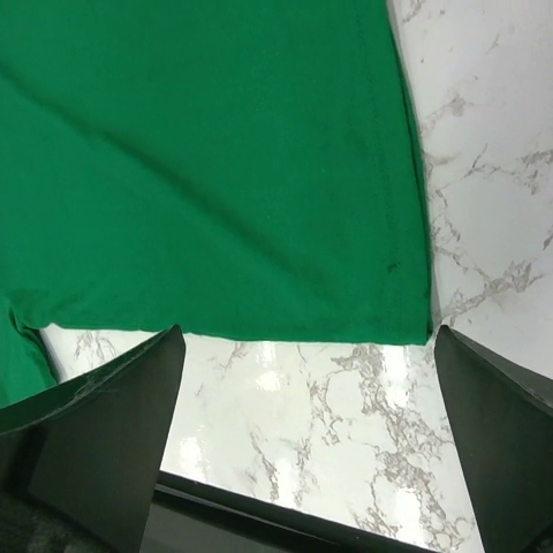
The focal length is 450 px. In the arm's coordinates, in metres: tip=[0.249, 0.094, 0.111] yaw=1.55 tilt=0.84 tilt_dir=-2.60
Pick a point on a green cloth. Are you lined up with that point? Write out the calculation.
Green cloth: at (202, 166)
Where the gripper would land if lowered vertically: (406, 287)
Gap right in the image ≈ -0.135 m
Gap up in the image ≈ 0.065 m
Image right, in the arm's axes = (cos(yaw), sin(yaw)) = (cos(1.55), sin(1.55)) = (0.021, 1.000)
Image up, in the arm's axes = (-sin(yaw), cos(yaw)) = (-1.000, 0.021)
Move = gap right × image right + gap up × image up = -0.135 × (0.021, 1.000) + 0.065 × (-1.000, 0.021) = (-0.068, -0.134) m
New position = tip + move = (0.249, 0.094) + (-0.068, -0.134) = (0.181, -0.040) m
Distance to move = √((-0.068)² + (-0.134)²) = 0.150 m
Lined up (within 0.02 m)? 0.150 ≥ 0.02, so no
